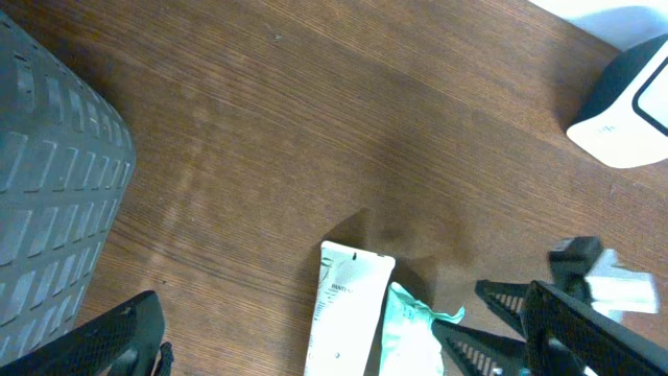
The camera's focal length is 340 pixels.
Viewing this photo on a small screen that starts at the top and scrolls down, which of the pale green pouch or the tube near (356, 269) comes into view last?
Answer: the pale green pouch
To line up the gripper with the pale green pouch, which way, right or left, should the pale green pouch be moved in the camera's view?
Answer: left
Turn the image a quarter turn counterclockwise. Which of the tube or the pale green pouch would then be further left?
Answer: the tube
